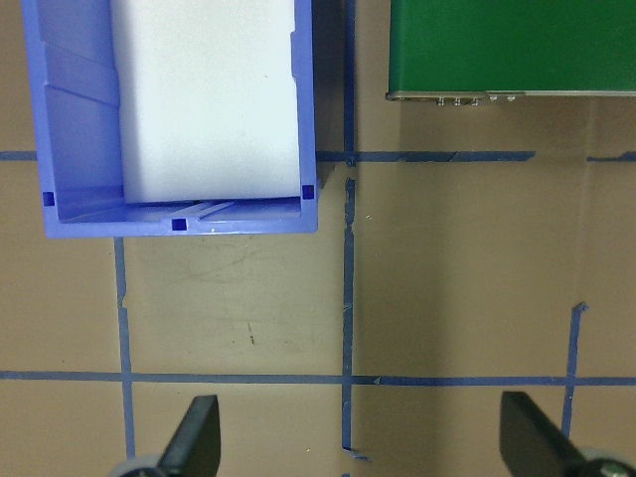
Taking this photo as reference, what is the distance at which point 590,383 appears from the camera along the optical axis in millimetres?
493

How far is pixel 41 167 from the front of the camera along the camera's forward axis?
0.34 meters

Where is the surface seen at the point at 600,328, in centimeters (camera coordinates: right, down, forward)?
(29.4, 9.5, 48.3)

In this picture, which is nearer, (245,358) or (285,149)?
(285,149)

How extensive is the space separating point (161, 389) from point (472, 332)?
1.132 feet

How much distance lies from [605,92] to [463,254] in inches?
7.48

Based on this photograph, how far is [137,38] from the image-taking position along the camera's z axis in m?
0.42

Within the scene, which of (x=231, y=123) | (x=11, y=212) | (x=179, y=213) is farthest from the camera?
(x=11, y=212)

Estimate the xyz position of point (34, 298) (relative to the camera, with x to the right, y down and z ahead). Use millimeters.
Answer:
(-312, 65, 498)

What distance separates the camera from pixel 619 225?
0.47 m

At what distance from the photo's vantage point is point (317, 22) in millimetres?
445

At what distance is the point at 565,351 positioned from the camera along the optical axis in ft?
1.60

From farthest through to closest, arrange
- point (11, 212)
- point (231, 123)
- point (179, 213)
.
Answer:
point (11, 212) > point (231, 123) > point (179, 213)

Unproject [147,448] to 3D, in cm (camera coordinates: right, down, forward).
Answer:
(-19.8, 23.9, 52.2)

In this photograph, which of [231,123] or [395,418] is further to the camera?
[395,418]

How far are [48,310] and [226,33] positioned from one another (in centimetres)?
34.8

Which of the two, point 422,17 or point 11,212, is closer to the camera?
point 422,17

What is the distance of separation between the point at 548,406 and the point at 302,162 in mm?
389

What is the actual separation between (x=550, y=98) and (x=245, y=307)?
1.223ft

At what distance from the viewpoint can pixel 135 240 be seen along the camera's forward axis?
0.48m

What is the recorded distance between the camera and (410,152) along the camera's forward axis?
0.46 metres

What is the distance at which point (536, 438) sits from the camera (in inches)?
4.59

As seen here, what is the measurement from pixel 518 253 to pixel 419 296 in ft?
0.36
